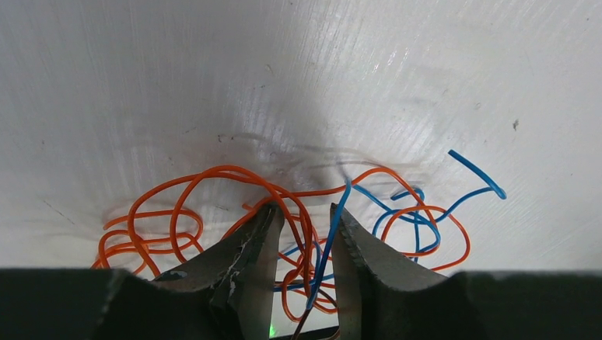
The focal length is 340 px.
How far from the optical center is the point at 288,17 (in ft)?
0.267

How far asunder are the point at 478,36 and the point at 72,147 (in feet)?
0.404

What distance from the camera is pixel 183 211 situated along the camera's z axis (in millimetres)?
131

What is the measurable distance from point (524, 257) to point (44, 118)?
37.1cm

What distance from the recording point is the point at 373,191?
0.504 feet

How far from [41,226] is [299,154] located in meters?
0.095

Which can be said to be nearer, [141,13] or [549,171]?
[141,13]

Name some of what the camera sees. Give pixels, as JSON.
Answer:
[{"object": "orange cable", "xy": [229, 172]}, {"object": "blue cable", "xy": [482, 175]}]

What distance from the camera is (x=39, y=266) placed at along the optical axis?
0.138m

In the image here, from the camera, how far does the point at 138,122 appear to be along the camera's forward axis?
3.75 inches

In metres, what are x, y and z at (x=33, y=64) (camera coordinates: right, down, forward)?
(-0.061, -0.024, 0.077)

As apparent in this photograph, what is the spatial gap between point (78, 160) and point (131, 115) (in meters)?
0.025

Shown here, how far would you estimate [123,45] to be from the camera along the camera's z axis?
7.8 centimetres

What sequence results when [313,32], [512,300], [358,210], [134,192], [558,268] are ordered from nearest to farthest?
[512,300] → [313,32] → [134,192] → [358,210] → [558,268]

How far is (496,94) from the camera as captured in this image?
0.398 ft

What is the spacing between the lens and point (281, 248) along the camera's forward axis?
0.566 feet

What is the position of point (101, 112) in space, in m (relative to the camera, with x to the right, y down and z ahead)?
(-0.053, -0.015, 0.090)

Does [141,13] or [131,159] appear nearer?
[141,13]
